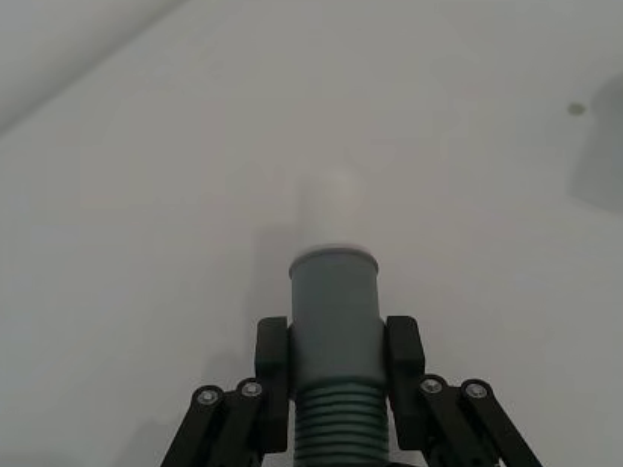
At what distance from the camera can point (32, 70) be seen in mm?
282

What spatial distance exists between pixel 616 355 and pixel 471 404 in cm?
6.4

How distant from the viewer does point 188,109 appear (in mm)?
242

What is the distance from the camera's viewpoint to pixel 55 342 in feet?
0.638

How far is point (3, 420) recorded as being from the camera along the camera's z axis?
0.181m

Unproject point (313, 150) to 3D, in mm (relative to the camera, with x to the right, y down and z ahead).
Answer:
(1, -31, 229)

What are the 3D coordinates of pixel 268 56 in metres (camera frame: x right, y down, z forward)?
(-0.018, -0.074, 0.253)

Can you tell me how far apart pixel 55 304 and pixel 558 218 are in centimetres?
17.5

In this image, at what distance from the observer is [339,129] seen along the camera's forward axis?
0.231 metres

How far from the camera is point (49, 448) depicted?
0.177m

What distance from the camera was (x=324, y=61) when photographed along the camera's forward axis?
0.249 m

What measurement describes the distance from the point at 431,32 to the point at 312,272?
13.8cm

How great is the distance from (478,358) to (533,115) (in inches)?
4.06

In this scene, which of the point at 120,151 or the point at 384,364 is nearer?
the point at 384,364

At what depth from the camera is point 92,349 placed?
0.635 feet

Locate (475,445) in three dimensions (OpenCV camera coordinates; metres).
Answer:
(0.037, 0.048, 0.130)

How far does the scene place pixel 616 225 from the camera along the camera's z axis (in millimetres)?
201

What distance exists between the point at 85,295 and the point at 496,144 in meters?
0.157

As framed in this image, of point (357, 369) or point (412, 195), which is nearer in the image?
point (357, 369)

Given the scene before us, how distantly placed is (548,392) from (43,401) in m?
0.155

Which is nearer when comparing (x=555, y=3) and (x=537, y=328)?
(x=537, y=328)
